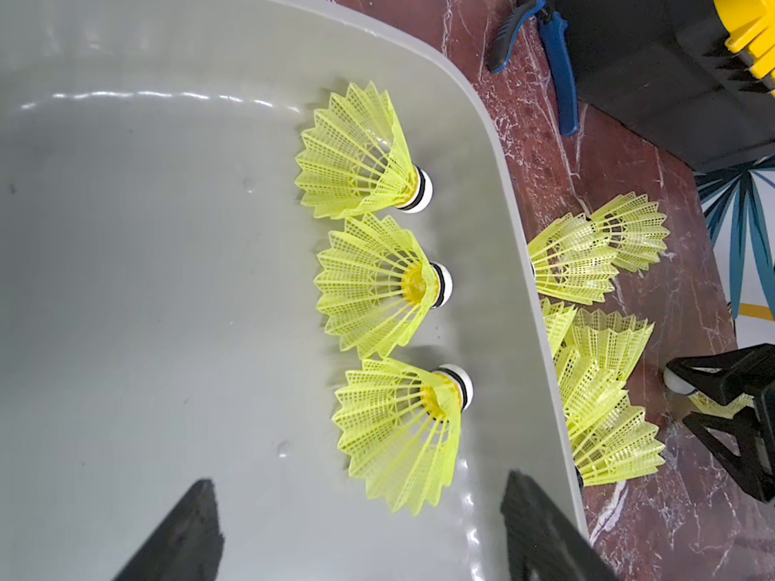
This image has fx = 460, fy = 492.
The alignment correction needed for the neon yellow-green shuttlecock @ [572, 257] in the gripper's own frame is 0.144m to the right and 0.069m down.
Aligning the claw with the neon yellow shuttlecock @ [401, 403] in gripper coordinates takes 0.021m to the right and 0.090m down.
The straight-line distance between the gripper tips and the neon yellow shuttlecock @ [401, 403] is 0.145m.
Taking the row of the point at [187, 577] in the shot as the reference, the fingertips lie above it.
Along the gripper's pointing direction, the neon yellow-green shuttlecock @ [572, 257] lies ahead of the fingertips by 0.214m.
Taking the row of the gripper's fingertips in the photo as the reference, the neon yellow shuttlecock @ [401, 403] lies above it.
